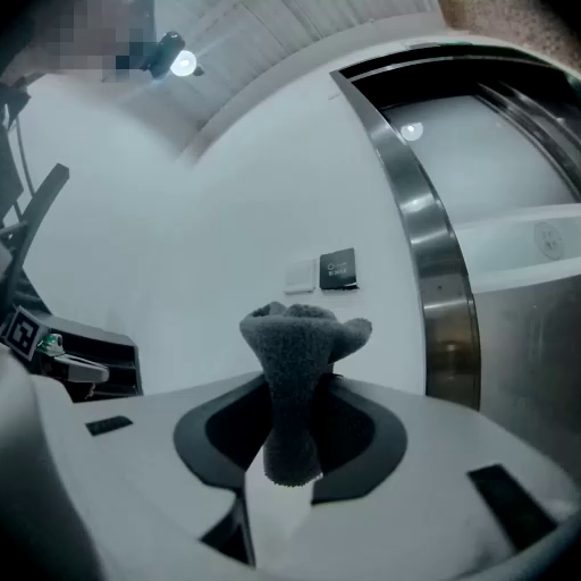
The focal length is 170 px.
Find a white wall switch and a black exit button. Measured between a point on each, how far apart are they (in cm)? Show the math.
White wall switch: at (300, 277), depth ≈ 41.6 cm
Black exit button: at (338, 269), depth ≈ 36.0 cm
Difference across the image ≈ 8.3 cm
Depth difference = 41.6 - 36.0 = 5.6 cm
Distance = √(difference across the image² + depth difference²) = √(8.3² + 5.6²) = 10.0 cm
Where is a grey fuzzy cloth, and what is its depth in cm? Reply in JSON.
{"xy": [300, 339], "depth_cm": 7.6}
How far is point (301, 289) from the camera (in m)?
0.402
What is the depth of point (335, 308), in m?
0.342
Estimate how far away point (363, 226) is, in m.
0.357
